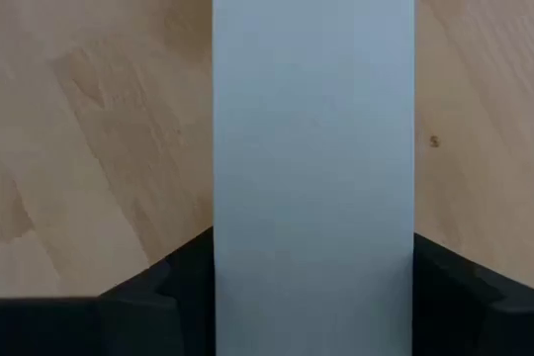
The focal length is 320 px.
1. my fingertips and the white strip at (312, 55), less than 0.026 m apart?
no
